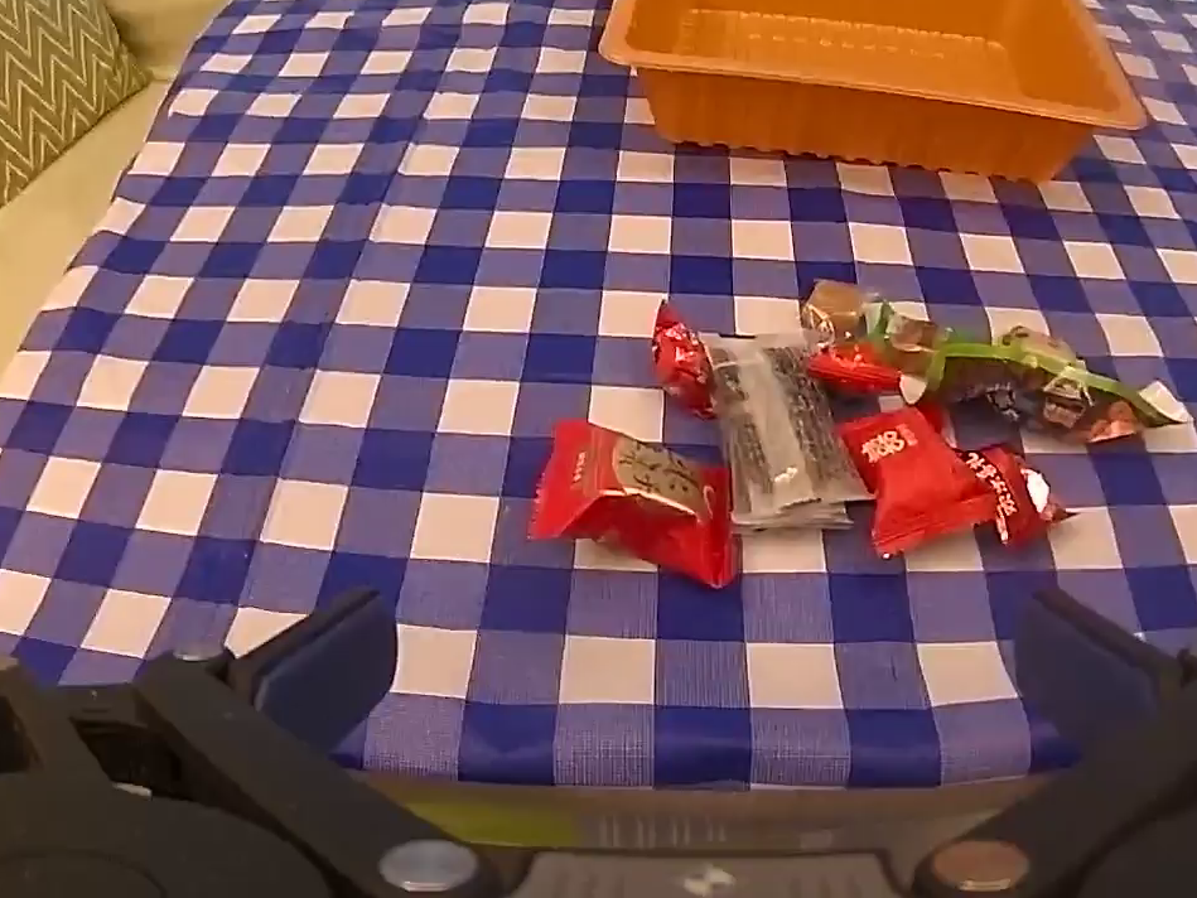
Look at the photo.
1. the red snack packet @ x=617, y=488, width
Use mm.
37 millimetres
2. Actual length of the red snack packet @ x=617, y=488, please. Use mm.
64 millimetres
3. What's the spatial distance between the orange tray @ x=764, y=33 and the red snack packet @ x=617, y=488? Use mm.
388 millimetres
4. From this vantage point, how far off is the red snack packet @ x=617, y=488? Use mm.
290 millimetres
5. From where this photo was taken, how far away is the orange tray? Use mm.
578 millimetres
